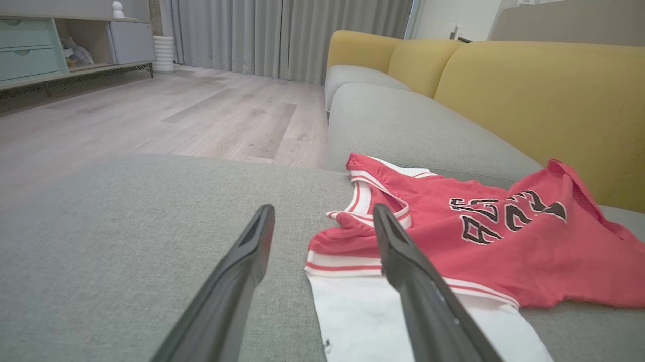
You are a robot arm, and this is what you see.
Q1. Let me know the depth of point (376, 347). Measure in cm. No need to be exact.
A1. Point (376, 347) sits 14 cm from the camera.

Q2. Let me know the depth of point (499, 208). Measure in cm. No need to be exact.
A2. Point (499, 208) sits 27 cm from the camera.

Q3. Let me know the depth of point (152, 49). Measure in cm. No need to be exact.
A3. Point (152, 49) sits 233 cm from the camera.

